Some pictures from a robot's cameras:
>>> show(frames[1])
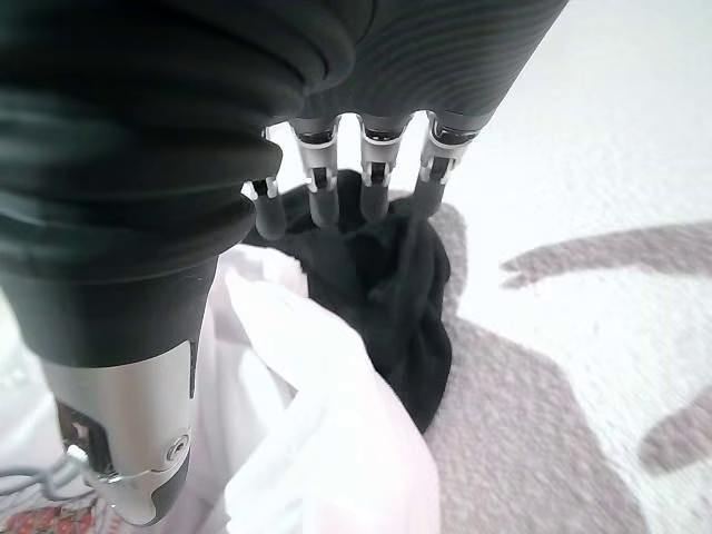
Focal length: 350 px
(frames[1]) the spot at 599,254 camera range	23 cm
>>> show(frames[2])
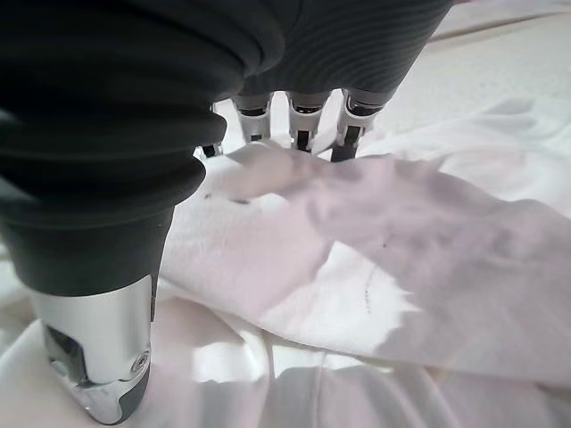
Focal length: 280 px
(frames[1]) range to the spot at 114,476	8 cm
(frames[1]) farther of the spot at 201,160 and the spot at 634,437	the spot at 634,437
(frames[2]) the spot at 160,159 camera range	6 cm
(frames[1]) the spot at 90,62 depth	4 cm
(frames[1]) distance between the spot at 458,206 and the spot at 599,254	9 cm
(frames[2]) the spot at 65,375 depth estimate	8 cm
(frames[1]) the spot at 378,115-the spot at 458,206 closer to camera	the spot at 378,115
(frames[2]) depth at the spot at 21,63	4 cm
